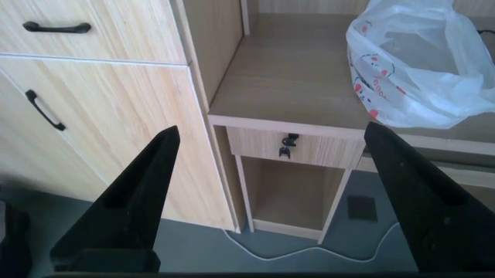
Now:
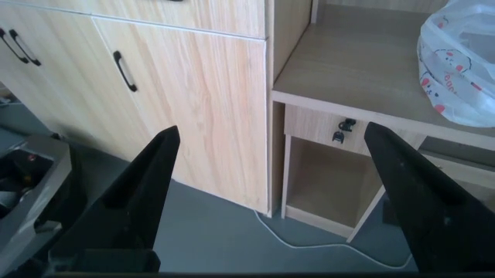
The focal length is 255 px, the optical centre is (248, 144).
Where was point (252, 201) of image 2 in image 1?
[218, 221]
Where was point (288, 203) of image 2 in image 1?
[254, 217]
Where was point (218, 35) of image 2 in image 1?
[137, 64]
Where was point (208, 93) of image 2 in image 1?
[143, 123]
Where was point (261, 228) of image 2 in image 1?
[232, 247]
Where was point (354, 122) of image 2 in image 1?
[297, 136]
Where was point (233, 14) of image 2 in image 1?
[147, 42]
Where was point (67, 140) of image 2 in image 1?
[4, 186]
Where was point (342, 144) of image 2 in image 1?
[290, 158]
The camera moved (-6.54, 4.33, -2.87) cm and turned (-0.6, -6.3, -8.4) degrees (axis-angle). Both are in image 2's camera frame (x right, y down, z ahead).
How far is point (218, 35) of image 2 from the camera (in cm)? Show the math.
In image 1: (137, 64)
Lens distortion: small
With the camera's turn undone = (137, 64) rotated by (0.6, 6.3, 8.4) degrees = (181, 51)
Shift in x = 181 − 218 = -37 px
Pixels from centre = 181 − 248 = -67 px
Depth = (focal length × move right − pixels from centre × move ahead) / shift = (255 × (-6.54) − (-67) × (-2.87)) / (-37) = (-1667.7 − 192.29) / (-37) = -1859.99 / (-37) = 50.3 cm
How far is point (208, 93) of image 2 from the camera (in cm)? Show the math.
In image 1: (143, 123)
Lens distortion: small
With the camera's turn undone = (143, 123) rotated by (0.6, 6.3, 8.4) degrees = (178, 109)
Shift in x = 178 − 208 = -30 px
Pixels from centre = 178 − 248 = -70 px
Depth = (focal length × move right − pixels from centre × move ahead) / shift = (255 × (-6.54) − (-70) × (-2.87)) / (-30) = (-1667.7 − 200.9) / (-30) = -1868.6 / (-30) = 62.3 cm
